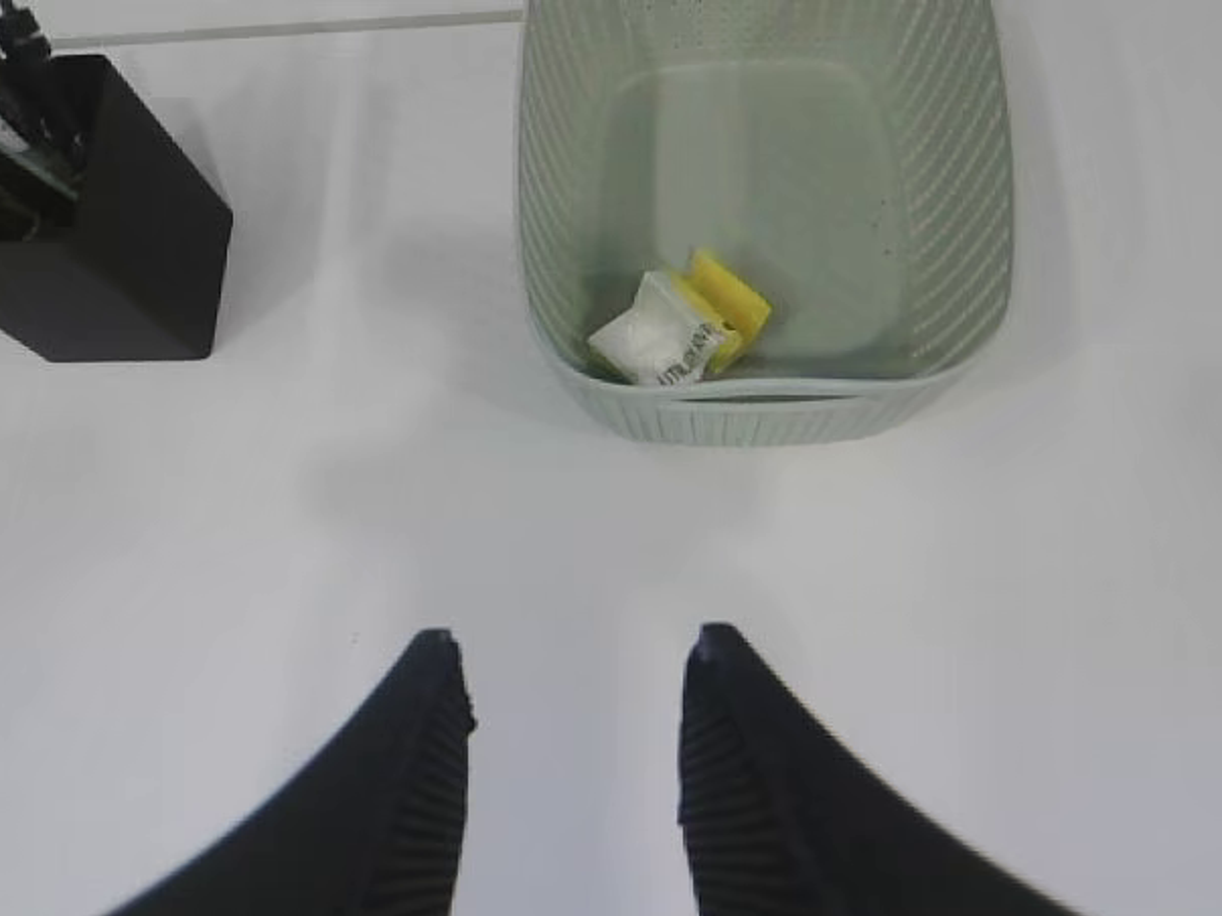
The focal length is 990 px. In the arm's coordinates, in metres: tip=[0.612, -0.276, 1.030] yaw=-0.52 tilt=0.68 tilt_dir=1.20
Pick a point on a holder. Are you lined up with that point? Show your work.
Holder: pixel (120, 284)
Where the gripper would land if lowered vertically: (640, 679)
Gap right in the picture: about -0.179 m
Gap up in the picture: about 0.140 m
Picture right, in the arm's axes = (cos(yaw), sin(yaw)) = (cos(-0.52), sin(-0.52)) = (0.868, -0.497)
Picture up, in the arm's axes = (-sin(yaw), cos(yaw)) = (0.497, 0.868)
Move = gap right * picture right + gap up * picture up = -0.179 * (0.868, -0.497) + 0.140 * (0.497, 0.868) = (-0.086, 0.210) m
New position = tip + move = (0.612, -0.276) + (-0.086, 0.210) = (0.526, -0.066) m
Length of the move = sqrt((-0.086)^2 + 0.210^2) = 0.227 m
Lined up (within 0.02 m)? 0.227 >= 0.02, so no
